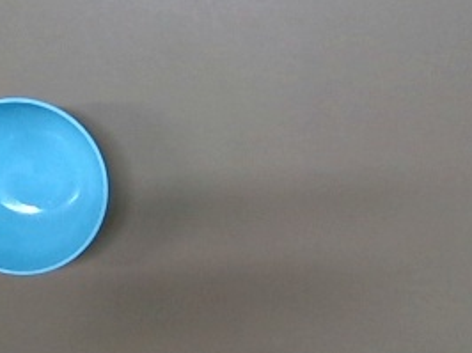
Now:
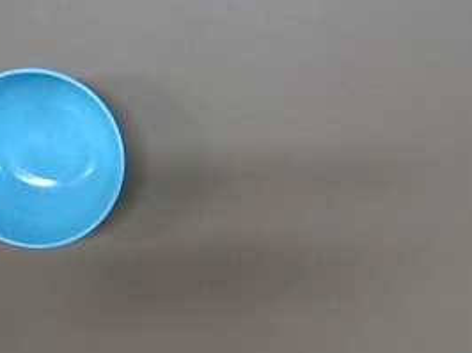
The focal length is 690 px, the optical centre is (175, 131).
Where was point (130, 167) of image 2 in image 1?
[114, 193]
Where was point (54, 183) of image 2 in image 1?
[40, 210]
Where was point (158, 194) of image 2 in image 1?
[144, 219]
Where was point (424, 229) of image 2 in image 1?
[408, 248]
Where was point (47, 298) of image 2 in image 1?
[36, 325]
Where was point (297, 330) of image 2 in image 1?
[285, 352]
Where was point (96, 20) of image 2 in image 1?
[79, 49]
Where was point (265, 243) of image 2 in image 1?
[250, 266]
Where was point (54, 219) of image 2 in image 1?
[40, 245]
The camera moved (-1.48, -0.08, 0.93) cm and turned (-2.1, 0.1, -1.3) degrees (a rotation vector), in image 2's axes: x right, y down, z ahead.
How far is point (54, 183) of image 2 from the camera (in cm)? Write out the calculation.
Same point in image 1: (40, 210)
Lens distortion: small
With the camera's turn undone = (40, 210) rotated by (2.1, -0.1, 1.3) degrees = (38, 181)
Parallax in x = 38 - 54 = -16 px
Pixels from centre = 38 - 175 = -137 px
Depth = (focal length × move right - pixels from centre × move ahead) / parallax = (690 × (-1.48) - (-137) × 0.93) / (-16) = (-1021.2 - (-127.41)) / (-16) = -893.79 / (-16) = 55.9 cm
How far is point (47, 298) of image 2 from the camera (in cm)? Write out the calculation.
Same point in image 1: (36, 325)
Lens distortion: small
With the camera's turn undone = (36, 325) rotated by (2.1, -0.1, 1.3) degrees = (32, 295)
Parallax in x = 32 - 47 = -15 px
Pixels from centre = 32 - 175 = -143 px
Depth = (focal length × move right - pixels from centre × move ahead) / parallax = (690 × (-1.48) - (-143) × 0.93) / (-15) = (-1021.2 - (-132.99)) / (-15) = -888.21 / (-15) = 59.2 cm
